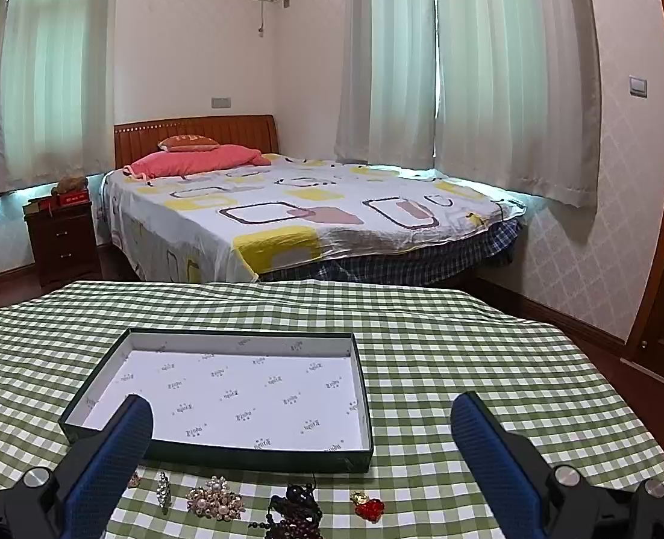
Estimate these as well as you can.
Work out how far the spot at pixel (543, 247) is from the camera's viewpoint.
Looks like 158.7 cm.

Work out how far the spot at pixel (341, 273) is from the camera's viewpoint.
Looks like 93.7 cm.

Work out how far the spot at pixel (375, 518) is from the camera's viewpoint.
Looks like 26.4 cm.

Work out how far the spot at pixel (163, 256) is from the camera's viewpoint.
Looks like 114.1 cm.

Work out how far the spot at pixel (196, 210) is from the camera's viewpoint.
Looks like 104.8 cm.

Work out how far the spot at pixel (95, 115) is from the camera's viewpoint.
Looks like 198.5 cm.

